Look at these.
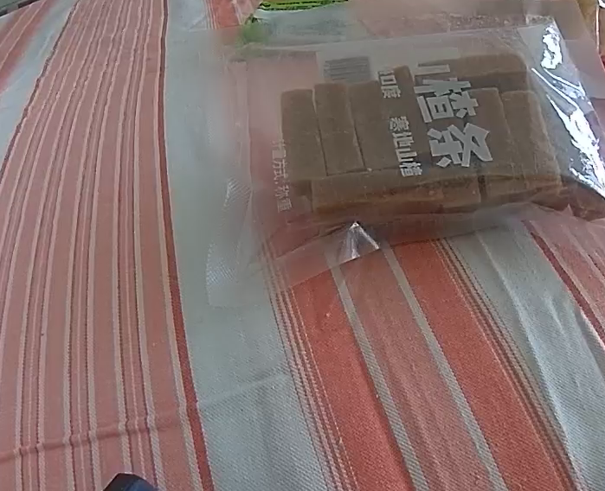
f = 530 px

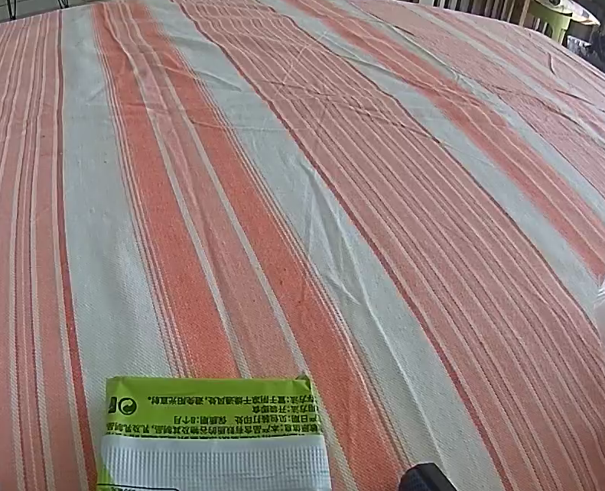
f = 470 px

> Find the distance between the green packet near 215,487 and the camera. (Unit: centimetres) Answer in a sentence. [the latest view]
The camera sees the green packet near 215,487 at a depth of 9.3 cm.
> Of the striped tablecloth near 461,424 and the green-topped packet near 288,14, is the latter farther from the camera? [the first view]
yes
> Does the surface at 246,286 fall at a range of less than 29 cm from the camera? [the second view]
yes
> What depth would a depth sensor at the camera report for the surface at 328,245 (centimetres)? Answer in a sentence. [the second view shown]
The distance from the camera to the surface at 328,245 comes out to 17.1 cm.
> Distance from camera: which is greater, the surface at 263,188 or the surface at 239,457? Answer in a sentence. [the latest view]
For the surface at 263,188 versus the surface at 239,457, the deeper object is the surface at 263,188.
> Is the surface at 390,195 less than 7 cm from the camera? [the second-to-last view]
no
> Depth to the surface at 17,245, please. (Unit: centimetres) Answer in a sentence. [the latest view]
The camera is separated from the surface at 17,245 by 14.7 cm.
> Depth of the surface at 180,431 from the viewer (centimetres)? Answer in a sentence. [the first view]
Measured from the camera, the surface at 180,431 is 12.1 cm away.
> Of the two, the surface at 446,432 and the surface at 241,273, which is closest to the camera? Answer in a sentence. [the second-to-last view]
Looking at the surface at 446,432 and the surface at 241,273, the camera sits closer to the surface at 446,432.
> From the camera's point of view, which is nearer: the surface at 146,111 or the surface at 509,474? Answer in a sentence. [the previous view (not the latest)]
Looking at the surface at 146,111 and the surface at 509,474, what sits nearer the lens is the surface at 509,474.
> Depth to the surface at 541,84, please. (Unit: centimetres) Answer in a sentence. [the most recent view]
From where the picture was taken, the surface at 541,84 is about 39.5 cm away.
